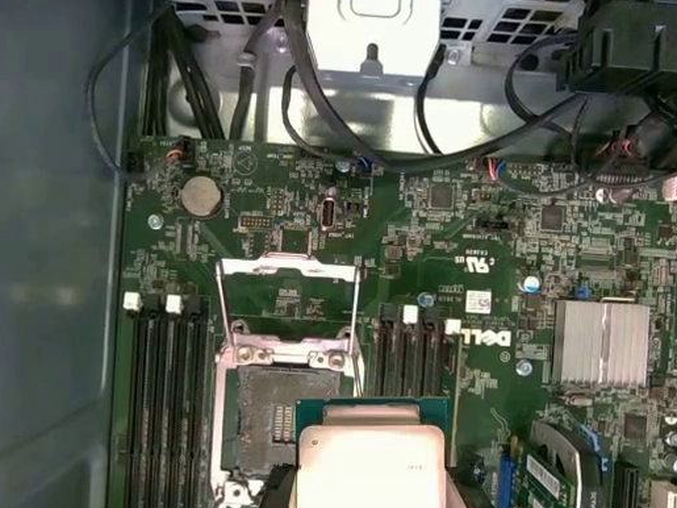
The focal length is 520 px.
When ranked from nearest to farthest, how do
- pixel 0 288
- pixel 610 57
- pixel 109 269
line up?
pixel 0 288 → pixel 610 57 → pixel 109 269

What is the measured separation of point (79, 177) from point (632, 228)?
271 millimetres

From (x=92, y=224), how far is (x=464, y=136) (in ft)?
0.639

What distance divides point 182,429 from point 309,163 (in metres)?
0.152

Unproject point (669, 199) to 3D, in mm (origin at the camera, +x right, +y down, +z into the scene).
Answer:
(173, -28, 269)

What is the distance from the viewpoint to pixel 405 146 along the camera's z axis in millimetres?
284

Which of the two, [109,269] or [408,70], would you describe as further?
[109,269]

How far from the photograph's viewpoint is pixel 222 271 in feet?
0.722

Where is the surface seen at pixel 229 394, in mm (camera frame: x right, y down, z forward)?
(-56, 72, 266)

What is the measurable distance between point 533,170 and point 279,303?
0.489 ft

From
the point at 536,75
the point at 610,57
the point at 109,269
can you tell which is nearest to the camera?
the point at 610,57

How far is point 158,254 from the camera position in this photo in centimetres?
26.9

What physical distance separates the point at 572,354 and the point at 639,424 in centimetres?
5.7

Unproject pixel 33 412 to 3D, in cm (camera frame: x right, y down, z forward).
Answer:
(-11.9, 6.2, 20.0)

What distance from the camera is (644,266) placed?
0.889 ft

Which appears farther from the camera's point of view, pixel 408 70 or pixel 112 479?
pixel 112 479

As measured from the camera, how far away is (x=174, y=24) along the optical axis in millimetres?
273

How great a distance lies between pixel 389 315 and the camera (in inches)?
9.95

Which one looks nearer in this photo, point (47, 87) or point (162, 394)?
point (47, 87)

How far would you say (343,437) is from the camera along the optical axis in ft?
0.486

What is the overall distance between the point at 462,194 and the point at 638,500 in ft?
0.599

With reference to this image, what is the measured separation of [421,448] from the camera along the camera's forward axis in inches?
5.81

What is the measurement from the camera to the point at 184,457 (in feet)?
0.872
